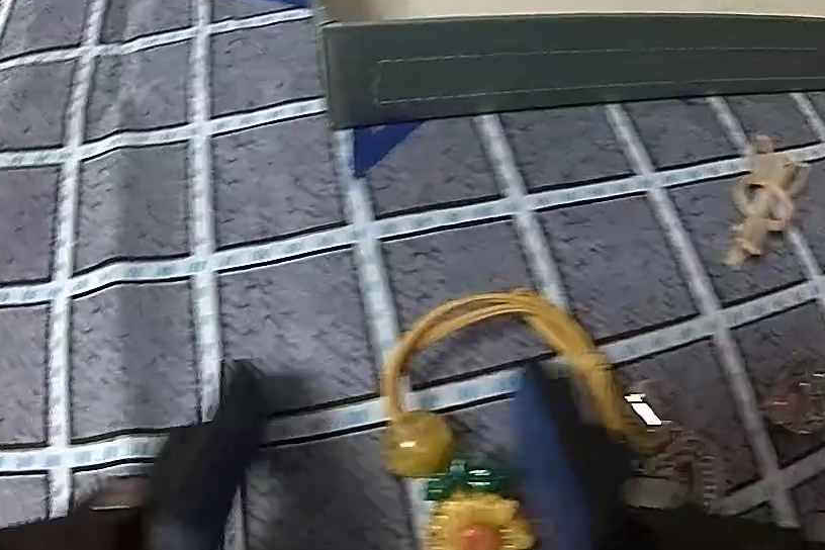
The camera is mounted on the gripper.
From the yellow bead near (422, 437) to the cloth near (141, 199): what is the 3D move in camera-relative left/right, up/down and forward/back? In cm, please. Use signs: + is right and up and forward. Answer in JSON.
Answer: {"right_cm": -7, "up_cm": 5, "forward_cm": 4}
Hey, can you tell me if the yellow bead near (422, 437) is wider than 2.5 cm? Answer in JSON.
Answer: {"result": false}
